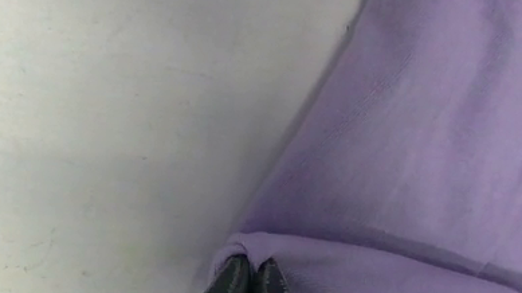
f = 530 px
the lavender purple soft-cloth t-shirt at <482, 202> along-axis distance ahead of gripper:
1.8 in
the lavender purple soft-cloth t-shirt at <482, 202> left or right of hand:
right
